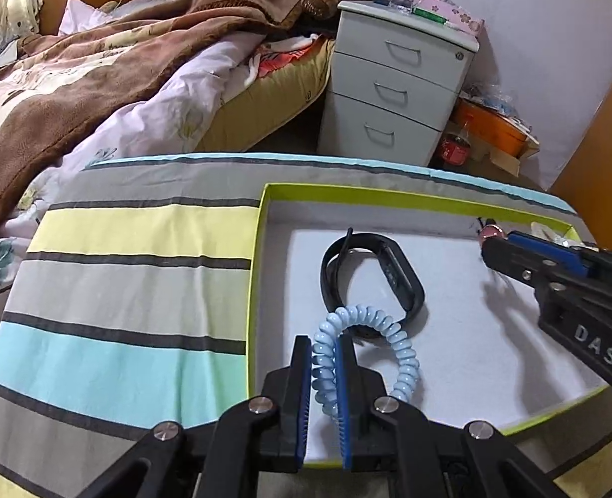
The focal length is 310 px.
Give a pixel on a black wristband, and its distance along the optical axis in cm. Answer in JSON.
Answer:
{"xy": [376, 271], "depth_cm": 18.9}

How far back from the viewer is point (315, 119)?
104.7cm

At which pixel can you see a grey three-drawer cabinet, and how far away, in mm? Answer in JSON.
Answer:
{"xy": [396, 86], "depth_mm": 782}

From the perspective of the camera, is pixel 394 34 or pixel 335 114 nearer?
pixel 394 34

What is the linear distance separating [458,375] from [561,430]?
10.1 cm

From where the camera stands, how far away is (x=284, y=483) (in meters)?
0.11

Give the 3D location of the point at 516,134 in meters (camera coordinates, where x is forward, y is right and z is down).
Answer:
(0.884, 0.762, -0.434)

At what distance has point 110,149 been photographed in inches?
13.52

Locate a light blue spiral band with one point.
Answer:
(396, 346)

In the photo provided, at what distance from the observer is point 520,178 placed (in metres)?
1.16

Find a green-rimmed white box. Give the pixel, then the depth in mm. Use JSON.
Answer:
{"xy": [271, 193], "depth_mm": 187}

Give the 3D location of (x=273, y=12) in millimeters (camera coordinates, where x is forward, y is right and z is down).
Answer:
(733, -110, -722)

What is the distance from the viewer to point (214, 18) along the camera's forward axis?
598 mm

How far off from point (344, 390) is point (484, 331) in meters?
0.14

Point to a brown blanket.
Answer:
[75, 69]

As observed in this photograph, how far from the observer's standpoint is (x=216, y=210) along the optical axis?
208 mm

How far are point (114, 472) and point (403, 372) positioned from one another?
0.381 ft

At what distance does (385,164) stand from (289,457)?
0.25 meters

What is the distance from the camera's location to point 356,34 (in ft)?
2.34

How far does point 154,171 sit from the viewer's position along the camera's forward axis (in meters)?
0.23

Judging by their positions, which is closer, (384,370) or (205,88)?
(384,370)

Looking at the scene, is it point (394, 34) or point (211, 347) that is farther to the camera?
point (394, 34)
